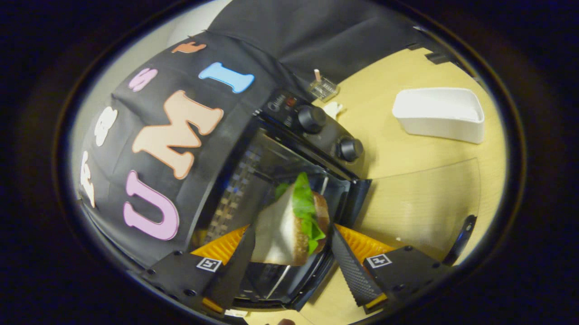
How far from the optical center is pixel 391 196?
0.166 meters

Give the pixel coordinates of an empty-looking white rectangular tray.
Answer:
(438, 115)

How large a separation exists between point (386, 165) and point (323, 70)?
0.905m

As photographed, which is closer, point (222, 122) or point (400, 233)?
point (400, 233)

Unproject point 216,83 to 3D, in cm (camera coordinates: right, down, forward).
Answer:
(-38.5, -49.2, 55.4)

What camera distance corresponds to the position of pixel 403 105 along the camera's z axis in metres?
0.152

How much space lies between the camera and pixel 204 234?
0.346 feet

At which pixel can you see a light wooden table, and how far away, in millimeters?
[389,144], 212 millimeters

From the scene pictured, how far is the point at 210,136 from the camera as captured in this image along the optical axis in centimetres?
54.0

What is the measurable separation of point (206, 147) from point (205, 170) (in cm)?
10.7

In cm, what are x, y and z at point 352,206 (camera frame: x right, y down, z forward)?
(8.0, 5.8, 18.3)

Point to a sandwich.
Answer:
(289,225)

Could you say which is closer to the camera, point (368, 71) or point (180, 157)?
point (368, 71)

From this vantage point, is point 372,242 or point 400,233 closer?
point 372,242

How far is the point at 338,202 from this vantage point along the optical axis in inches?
7.72

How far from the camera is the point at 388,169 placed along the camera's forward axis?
0.640ft

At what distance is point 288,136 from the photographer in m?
0.152

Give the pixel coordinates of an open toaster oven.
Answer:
(289, 149)

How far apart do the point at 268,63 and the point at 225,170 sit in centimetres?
99.5

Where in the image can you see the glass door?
(425, 203)

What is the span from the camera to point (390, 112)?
23.5 cm

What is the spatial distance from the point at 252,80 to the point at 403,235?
0.906 meters
